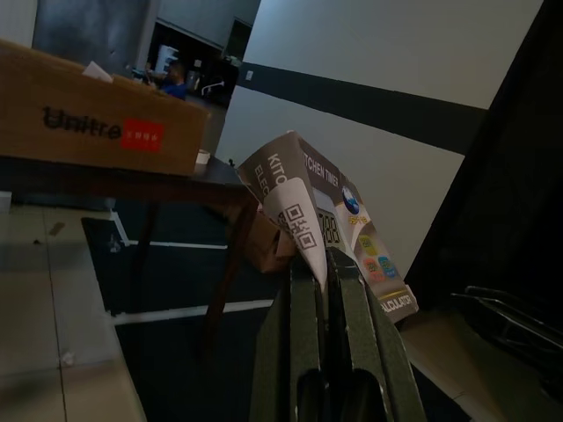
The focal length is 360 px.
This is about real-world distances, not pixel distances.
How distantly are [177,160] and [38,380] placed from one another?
0.69 m

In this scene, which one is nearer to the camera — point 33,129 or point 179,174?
point 33,129

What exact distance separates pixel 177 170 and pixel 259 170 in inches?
31.69

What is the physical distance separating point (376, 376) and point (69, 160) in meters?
0.77

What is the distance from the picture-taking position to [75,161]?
0.70m

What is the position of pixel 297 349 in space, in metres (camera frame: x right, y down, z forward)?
(0.002, 0.027, 0.070)

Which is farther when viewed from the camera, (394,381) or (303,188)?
(303,188)

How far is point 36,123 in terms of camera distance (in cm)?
63.0

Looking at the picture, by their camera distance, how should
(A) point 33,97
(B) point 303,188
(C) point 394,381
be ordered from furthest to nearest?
(A) point 33,97
(B) point 303,188
(C) point 394,381

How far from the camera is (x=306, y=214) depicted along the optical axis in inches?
3.84

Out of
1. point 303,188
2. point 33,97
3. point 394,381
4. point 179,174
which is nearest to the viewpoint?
point 394,381

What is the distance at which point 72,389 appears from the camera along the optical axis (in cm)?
94.9

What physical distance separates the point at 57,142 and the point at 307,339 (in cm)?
74.4

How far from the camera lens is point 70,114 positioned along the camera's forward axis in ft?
2.16

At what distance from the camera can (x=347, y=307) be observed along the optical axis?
78 millimetres

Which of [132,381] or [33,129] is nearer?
[33,129]

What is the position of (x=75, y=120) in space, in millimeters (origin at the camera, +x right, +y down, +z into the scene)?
(-392, -164, 667)

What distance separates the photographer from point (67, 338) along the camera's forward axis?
1092mm

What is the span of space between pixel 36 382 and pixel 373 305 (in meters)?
1.17

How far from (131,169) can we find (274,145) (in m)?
0.76

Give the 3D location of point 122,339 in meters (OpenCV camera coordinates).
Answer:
(-0.531, 0.426, 1.165)

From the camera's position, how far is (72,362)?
102.1 cm

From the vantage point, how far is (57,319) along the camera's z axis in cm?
114.5
